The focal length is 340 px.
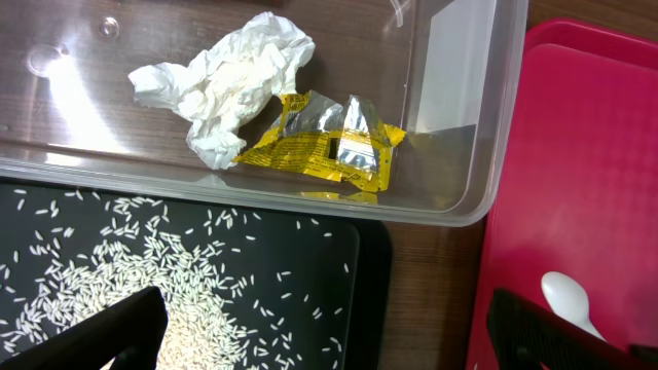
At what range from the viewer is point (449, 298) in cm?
25.9

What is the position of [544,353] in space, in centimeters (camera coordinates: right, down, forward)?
(4.7, 3.6, 7.2)

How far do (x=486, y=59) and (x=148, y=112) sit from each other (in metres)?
0.202

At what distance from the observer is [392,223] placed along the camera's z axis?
24.8 cm

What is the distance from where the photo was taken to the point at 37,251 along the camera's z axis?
0.659 feet

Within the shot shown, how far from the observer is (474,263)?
0.861 feet

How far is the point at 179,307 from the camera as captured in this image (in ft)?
0.712

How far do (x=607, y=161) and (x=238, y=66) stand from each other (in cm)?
31.0

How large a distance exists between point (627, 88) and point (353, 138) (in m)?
0.275

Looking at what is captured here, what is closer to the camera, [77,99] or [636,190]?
[77,99]

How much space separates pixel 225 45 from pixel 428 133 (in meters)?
0.133

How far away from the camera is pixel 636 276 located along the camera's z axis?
29.2 cm

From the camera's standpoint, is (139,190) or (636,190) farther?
(636,190)

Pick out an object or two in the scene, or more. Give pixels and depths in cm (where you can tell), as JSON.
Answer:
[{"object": "yellow wrapper", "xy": [320, 144], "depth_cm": 19.5}, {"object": "clear tub", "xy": [459, 190]}, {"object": "black tray", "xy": [344, 307], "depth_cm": 23.9}]

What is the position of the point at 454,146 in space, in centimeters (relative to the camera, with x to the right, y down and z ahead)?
(6.8, -2.2, 18.2)

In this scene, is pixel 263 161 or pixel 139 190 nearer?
pixel 139 190

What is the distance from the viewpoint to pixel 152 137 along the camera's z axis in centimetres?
21.4

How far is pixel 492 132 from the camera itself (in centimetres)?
15.5
